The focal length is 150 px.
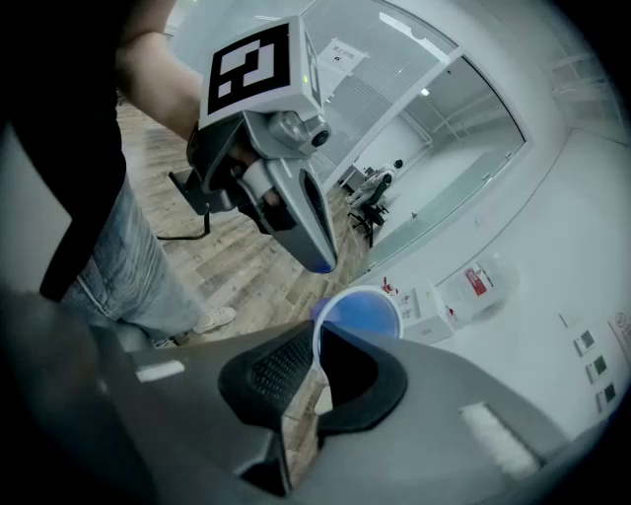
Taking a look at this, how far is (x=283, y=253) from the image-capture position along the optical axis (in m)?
1.342

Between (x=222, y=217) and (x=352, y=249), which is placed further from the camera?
(x=352, y=249)

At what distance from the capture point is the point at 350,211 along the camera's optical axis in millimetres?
3316

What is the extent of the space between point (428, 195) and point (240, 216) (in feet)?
9.017

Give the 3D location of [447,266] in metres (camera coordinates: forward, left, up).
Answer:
(0.981, -1.064, -0.152)

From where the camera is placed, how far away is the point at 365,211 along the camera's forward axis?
283.3cm

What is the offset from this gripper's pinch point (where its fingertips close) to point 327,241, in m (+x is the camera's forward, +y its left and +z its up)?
(0.016, -0.016, 0.059)

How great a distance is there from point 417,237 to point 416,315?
29.22 inches

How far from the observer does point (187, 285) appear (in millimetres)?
706

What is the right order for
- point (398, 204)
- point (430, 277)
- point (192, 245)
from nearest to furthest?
point (192, 245), point (430, 277), point (398, 204)

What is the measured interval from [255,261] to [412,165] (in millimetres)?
4724

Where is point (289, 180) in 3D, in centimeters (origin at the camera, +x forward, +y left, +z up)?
(9.4, 1.9, 4.6)

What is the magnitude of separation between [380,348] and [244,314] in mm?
982

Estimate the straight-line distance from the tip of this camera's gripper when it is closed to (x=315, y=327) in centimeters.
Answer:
0.9

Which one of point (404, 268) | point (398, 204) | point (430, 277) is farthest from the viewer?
point (398, 204)

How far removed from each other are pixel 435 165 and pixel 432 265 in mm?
2973

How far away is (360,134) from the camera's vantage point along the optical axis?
0.924m

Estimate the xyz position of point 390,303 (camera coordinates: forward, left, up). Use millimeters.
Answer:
(115, -63, -47)

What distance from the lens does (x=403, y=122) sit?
295.6 cm

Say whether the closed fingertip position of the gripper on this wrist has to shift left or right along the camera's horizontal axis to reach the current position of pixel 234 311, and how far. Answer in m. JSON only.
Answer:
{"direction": "left", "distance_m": 0.500}

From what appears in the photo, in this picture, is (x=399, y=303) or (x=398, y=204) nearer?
(x=399, y=303)

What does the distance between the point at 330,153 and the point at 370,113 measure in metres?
0.427

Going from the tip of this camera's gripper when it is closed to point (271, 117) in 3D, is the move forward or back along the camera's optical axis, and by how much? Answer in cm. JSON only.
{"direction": "back", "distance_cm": 2.9}

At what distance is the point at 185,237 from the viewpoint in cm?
84.2

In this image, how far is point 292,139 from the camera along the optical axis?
9.1 centimetres

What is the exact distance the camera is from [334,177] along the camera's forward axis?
1.144 meters

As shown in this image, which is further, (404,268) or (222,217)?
(404,268)
